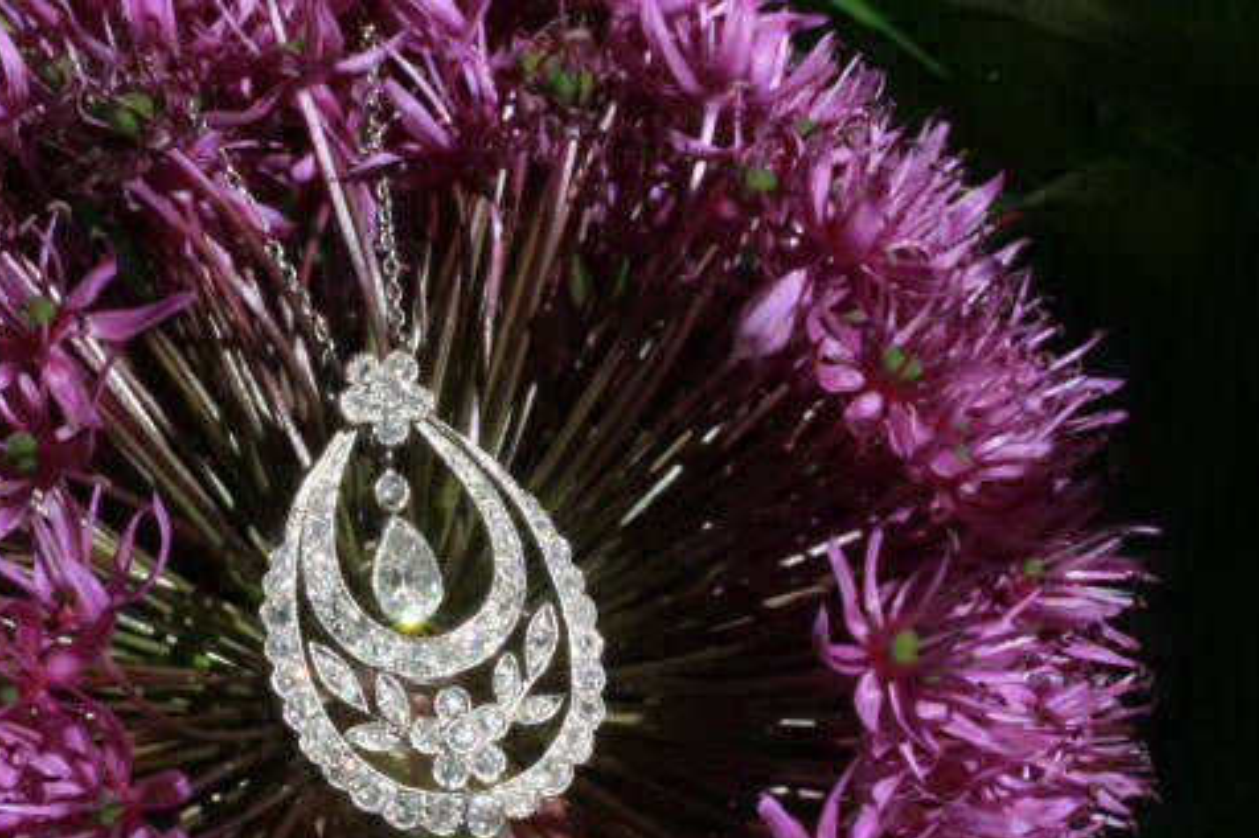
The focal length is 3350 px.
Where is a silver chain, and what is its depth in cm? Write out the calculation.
Location: (382, 223)
Opposite edges: (339, 366), (363, 33)
Size in the image = √((363 − 339)² + (366 − 33)²) = 334 px
Real size ≈ 3.0 cm
Depth = focal length × real size / size in the image = 3350 × 3.0 / 334 = 30.1 cm
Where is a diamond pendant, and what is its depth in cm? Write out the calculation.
Location: (413, 670)
Opposite edges: (350, 368), (493, 834)
Size in the image = √((493 − 350)² + (834 − 368)²) = 487 px
Real size ≈ 4.2 cm
Depth = focal length × real size / size in the image = 3350 × 4.2 / 487 = 28.9 cm
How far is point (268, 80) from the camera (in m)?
0.299
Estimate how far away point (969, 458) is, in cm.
30.4
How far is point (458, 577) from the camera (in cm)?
30.7
